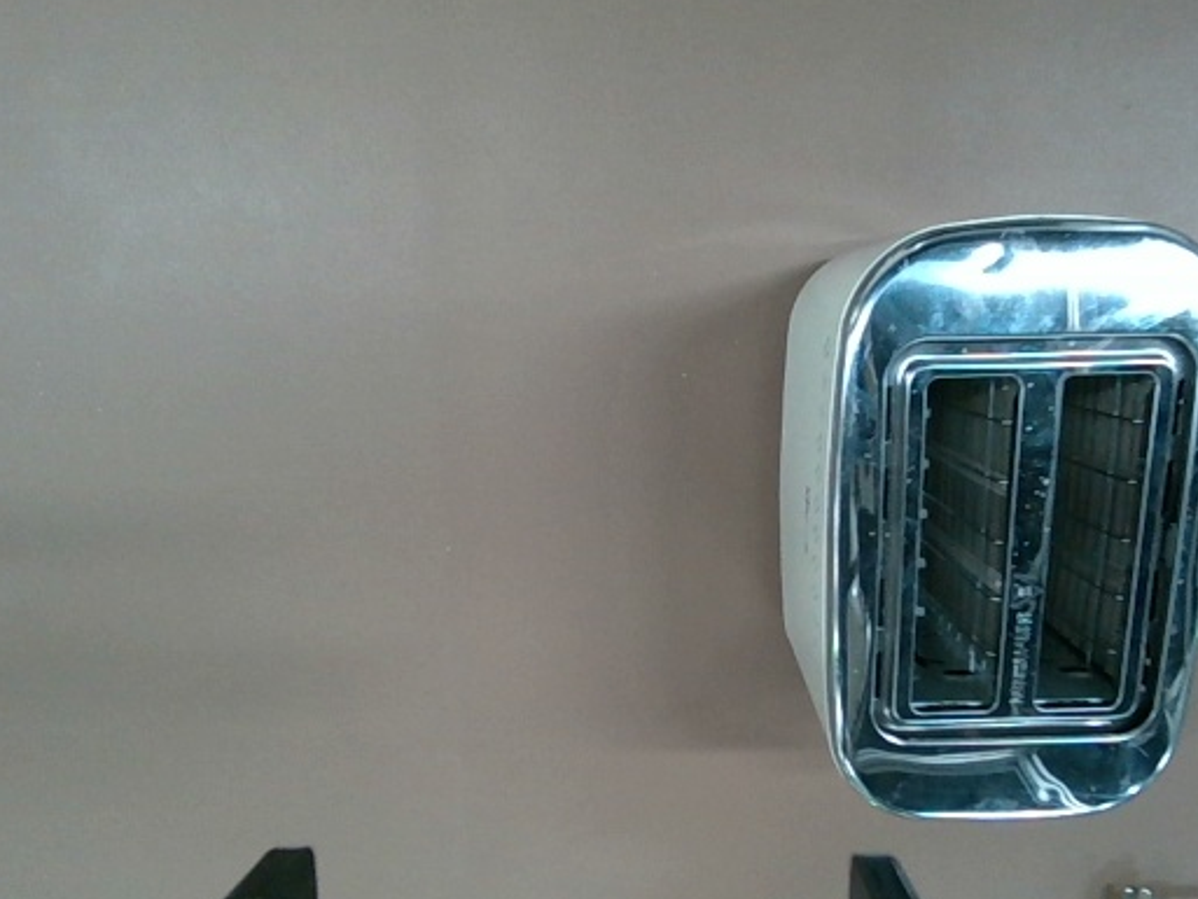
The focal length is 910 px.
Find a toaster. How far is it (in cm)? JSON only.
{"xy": [1028, 519], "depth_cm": 35.6}
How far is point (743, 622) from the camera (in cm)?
55.7
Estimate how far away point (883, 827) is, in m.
0.593
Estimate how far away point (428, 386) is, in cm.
52.2
